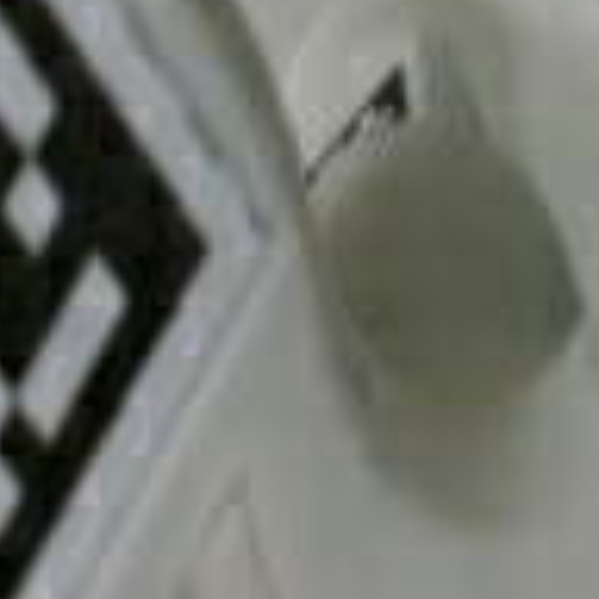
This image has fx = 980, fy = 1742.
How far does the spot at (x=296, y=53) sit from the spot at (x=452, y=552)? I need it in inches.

My estimate is 4.6 in.

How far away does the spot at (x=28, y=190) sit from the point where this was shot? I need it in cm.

5.4 cm.

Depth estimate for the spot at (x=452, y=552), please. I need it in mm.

I'd say 60 mm.

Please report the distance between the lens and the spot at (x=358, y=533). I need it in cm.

That's 6.0 cm.

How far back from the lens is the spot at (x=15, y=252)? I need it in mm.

Close to 55 mm.

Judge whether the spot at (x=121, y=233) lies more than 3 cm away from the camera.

Yes.

